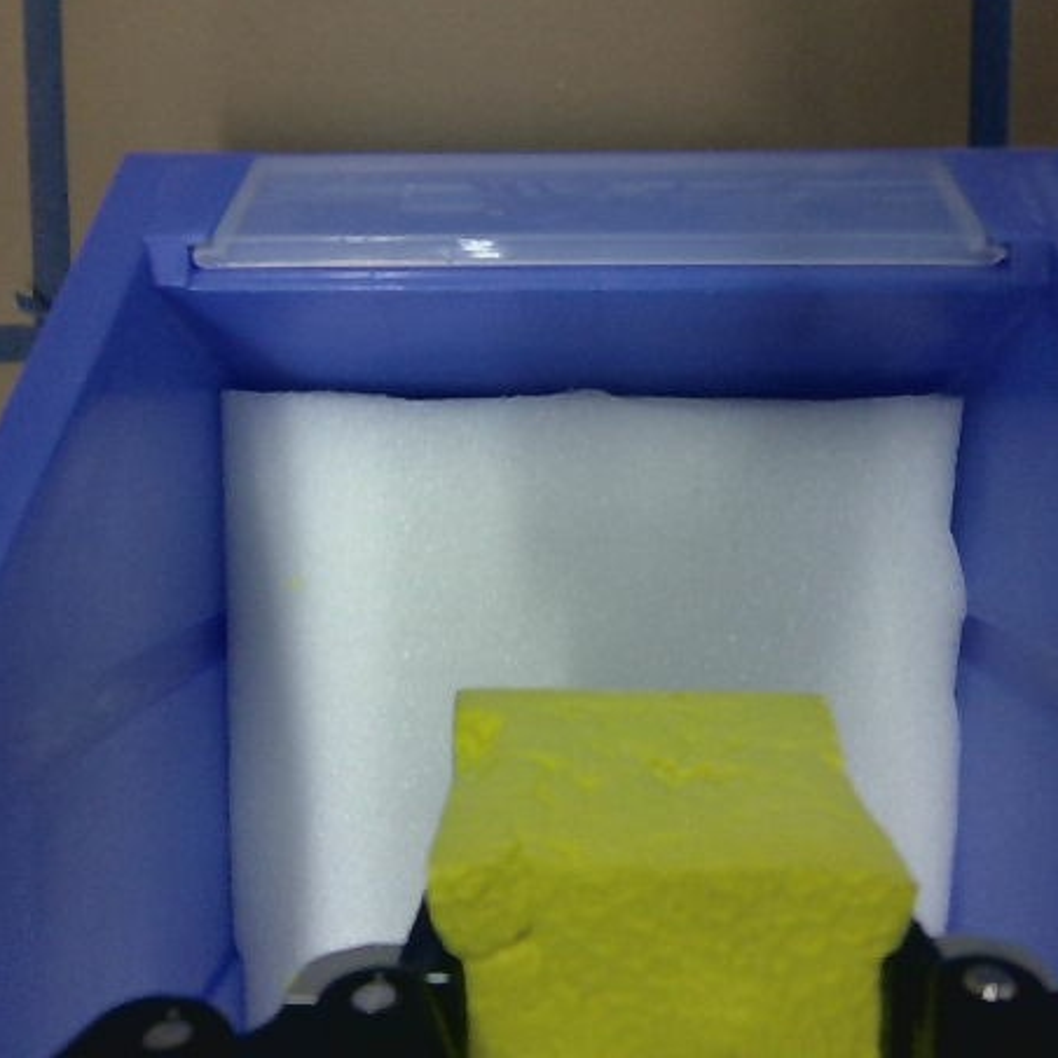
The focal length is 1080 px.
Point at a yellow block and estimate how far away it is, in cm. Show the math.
Position in the image: (665, 876)
Endpoints: (431, 874), (907, 874)
Apparent span = 907 - 431 = 476 px
Actual span ≈ 5.7 cm
Depth = focal length · actual span / apparent span = 1080 · 5.7 / 476 = 12.9 cm
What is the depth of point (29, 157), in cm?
28.1
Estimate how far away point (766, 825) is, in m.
0.143
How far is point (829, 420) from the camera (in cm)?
25.4
